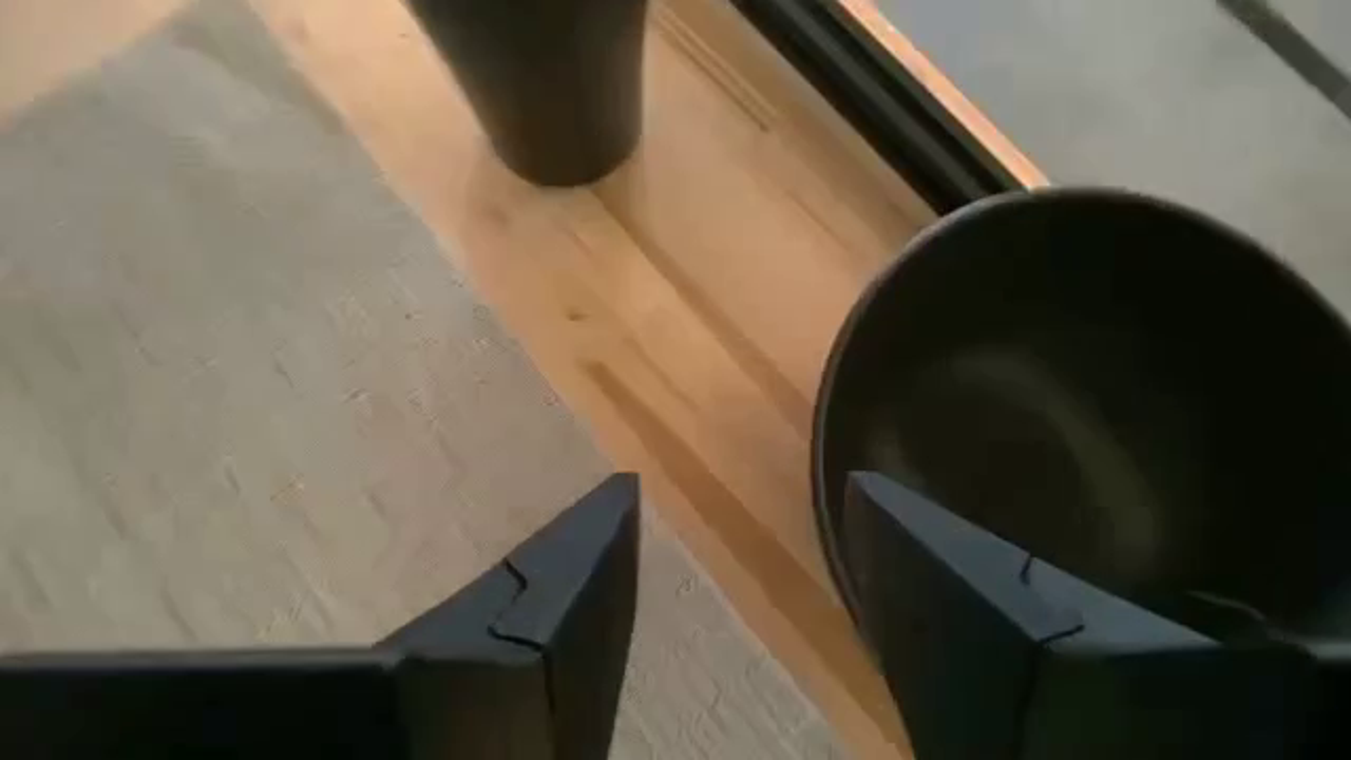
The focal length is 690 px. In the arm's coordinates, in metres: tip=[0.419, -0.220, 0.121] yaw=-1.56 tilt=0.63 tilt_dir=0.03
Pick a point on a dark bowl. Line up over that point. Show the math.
Dark bowl: pixel (1098, 423)
Spot straight below the gripper: (722, 534)
Error right in the picture ≈ 0.119 m
Error up in the picture ≈ 0.034 m
Picture right, in the arm's axes = (cos(yaw), sin(yaw)) = (cos(-1.56), sin(-1.56)) = (0.011, -1.000)
Picture up, in the arm's axes = (-sin(yaw), cos(yaw)) = (1.000, 0.011)
Move = error right · picture right + error up · picture up = 0.119 · (0.011, -1.000) + 0.034 · (1.000, 0.011) = (0.035, -0.119) m
Target = tip + move = (0.419, -0.220) + (0.035, -0.119) = (0.454, -0.339) m
Distance to move = √(0.035² + (-0.119)²) = 0.124 m
Already lined up (within 0.02 m)? 0.124 ≥ 0.02, so no
